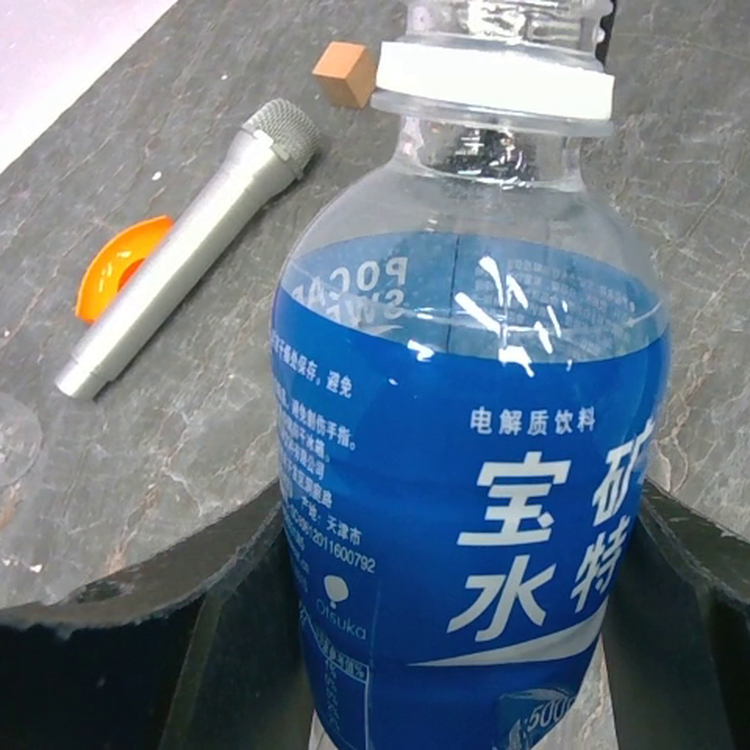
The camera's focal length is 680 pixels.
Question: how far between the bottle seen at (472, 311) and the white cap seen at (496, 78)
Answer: 0.028 m.

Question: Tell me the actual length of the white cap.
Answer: 0.029 m.

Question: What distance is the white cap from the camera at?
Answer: 0.079 m.

